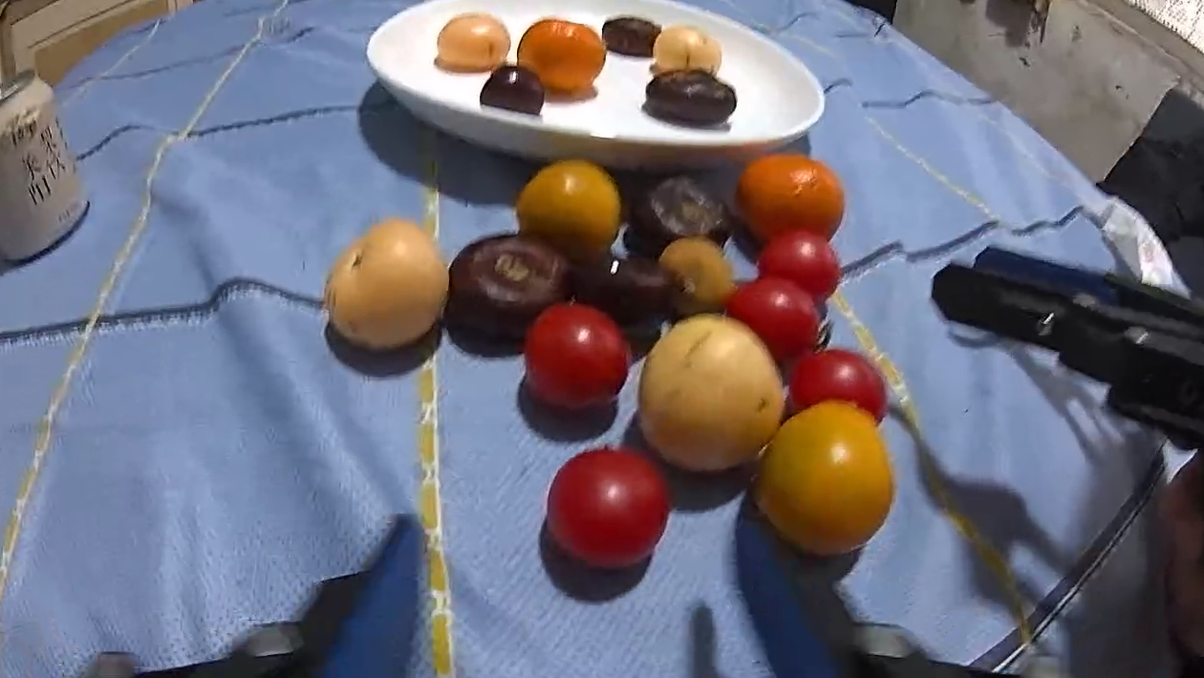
(1) The red tomato located at (x=608, y=501) width?
Solution: 2.9 cm.
(2) Now determine: the dark brown fruit located at (x=512, y=276) or the white plate, which is farther from the camera?
Solution: The white plate.
(3) Along the viewing direction, how far away is the red tomato located at (x=608, y=501)?
Solution: 13.0 cm.
